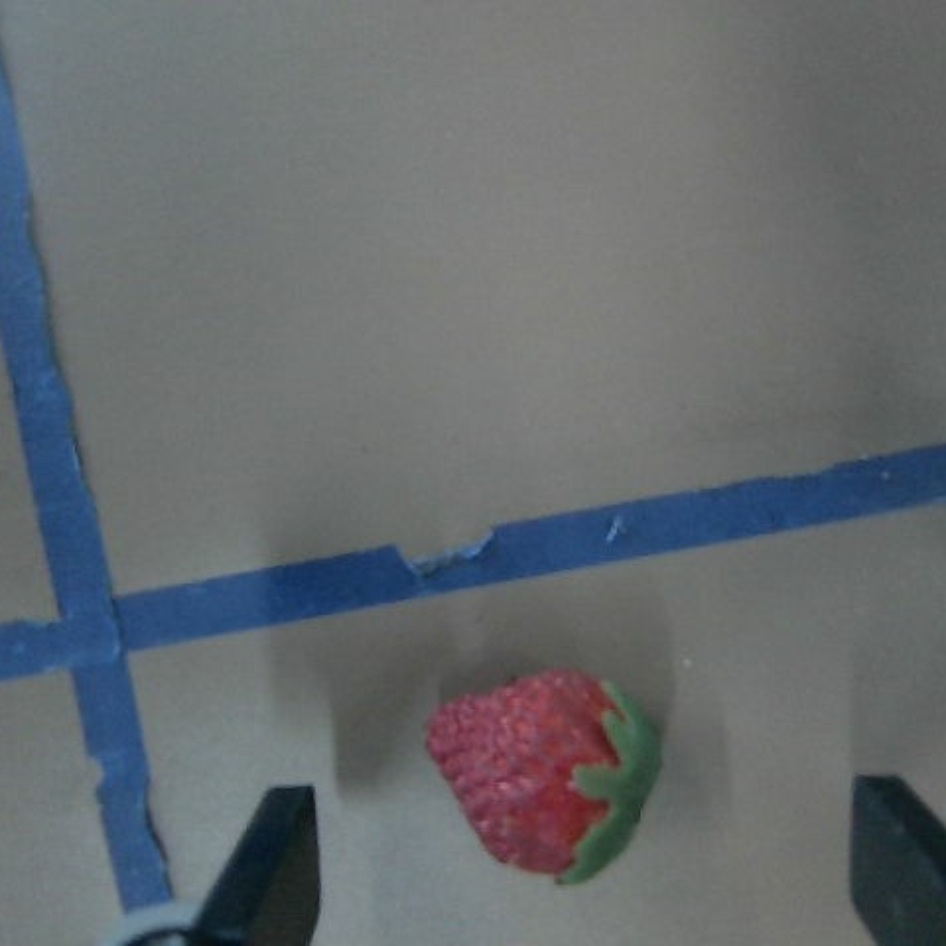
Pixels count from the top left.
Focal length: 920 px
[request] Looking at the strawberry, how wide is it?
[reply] 30 mm.
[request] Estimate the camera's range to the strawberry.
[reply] 133 mm.
